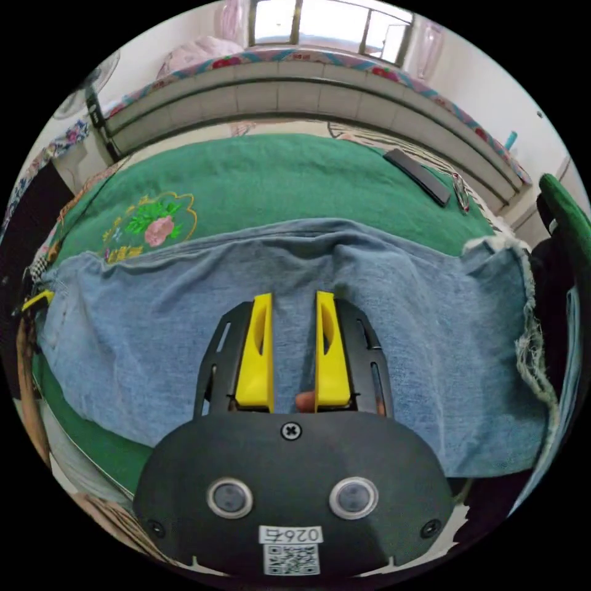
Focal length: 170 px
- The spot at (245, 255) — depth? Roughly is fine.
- around 0.22 metres
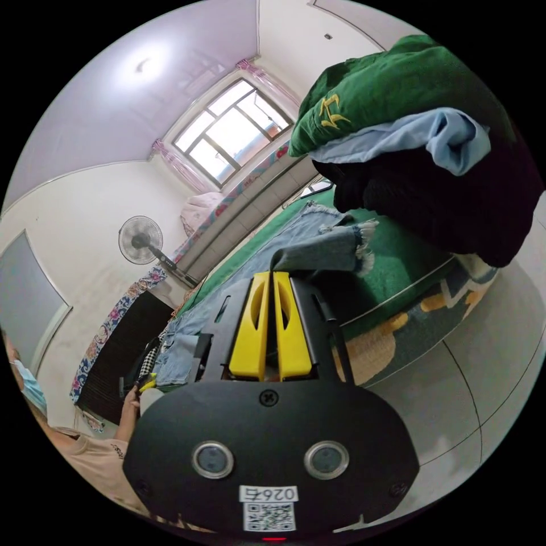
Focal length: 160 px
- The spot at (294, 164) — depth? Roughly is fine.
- around 1.44 metres
